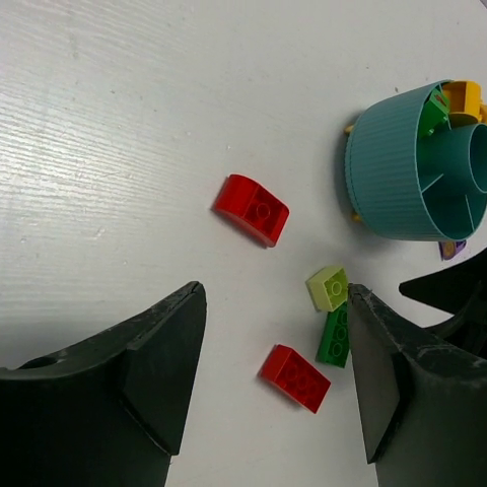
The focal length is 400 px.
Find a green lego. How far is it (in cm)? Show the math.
Pixel: (435, 109)
Edges: (430, 134), (439, 90)
Size in the image = sqrt((439 - 430)^2 + (134 - 90)^2) = 45 px
Physical size ≈ 3.7 cm
Distance from the camera = focal length * physical size / size in the image = 400 * 3.7 / 45 = 32.9 cm
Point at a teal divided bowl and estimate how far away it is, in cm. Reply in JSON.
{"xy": [415, 190], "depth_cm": 32.8}
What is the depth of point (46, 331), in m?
0.236
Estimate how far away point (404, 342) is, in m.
0.089
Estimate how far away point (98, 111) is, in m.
0.253
